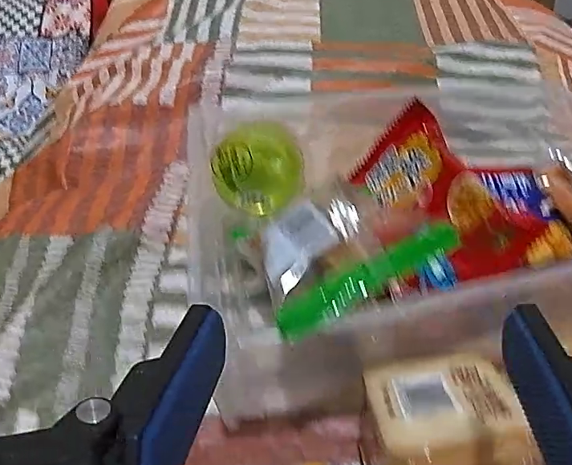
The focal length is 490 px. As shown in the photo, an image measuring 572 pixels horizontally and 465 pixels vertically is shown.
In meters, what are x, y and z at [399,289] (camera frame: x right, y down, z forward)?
(0.043, 0.022, 0.182)

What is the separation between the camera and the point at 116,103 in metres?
0.405

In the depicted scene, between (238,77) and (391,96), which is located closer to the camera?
(391,96)

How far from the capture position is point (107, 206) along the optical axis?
0.317 metres

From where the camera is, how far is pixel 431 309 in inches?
6.88

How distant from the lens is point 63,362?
23.8 cm

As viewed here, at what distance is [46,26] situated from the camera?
32.17 inches

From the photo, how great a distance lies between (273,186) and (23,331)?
163mm

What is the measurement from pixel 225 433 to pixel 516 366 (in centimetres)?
15.7

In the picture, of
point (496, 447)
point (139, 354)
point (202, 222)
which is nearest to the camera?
point (496, 447)

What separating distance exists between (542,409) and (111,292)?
0.799 feet

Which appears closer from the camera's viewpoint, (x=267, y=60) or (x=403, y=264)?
(x=403, y=264)

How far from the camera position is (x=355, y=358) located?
192mm

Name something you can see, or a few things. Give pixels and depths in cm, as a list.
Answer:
- green wrapper [366,283]: 17.7 cm
- lime-green cup [257,168]: 25.8 cm
- tan bread pack [446,439]: 13.4 cm
- red packet [406,159]: 26.1 cm
- bedspread [366,14]: 48.8 cm

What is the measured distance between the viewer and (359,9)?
0.493m

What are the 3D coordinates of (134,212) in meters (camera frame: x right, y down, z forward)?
(-0.099, -0.012, 0.311)

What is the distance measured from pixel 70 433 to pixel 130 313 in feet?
0.646

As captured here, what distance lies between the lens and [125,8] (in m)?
0.732
